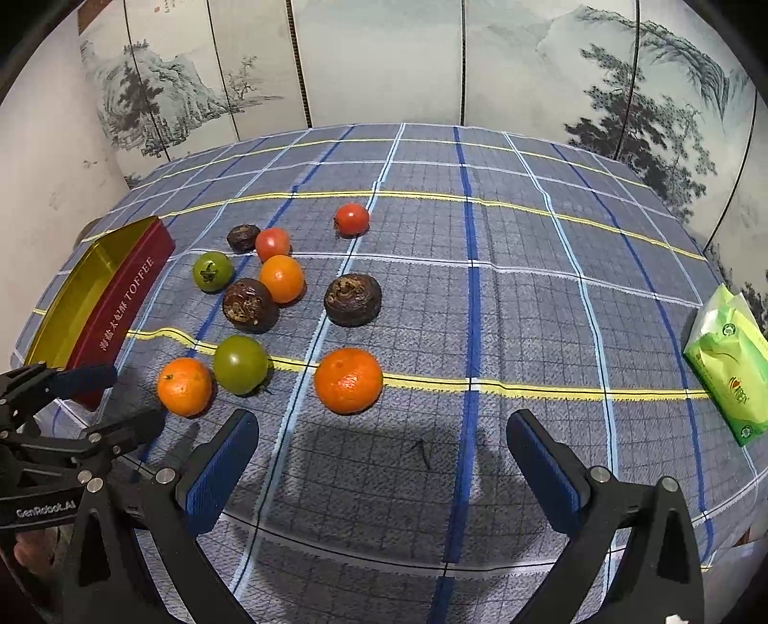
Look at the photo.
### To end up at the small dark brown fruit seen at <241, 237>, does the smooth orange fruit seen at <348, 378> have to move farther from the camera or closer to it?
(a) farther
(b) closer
(a)

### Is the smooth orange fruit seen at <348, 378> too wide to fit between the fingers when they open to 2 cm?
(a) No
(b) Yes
(b)

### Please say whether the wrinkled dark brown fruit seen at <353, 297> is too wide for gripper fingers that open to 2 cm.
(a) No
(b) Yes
(b)

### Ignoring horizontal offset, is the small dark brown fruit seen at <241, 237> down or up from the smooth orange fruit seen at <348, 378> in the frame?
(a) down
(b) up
(b)

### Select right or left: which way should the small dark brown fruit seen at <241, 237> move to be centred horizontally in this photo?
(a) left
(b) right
(b)

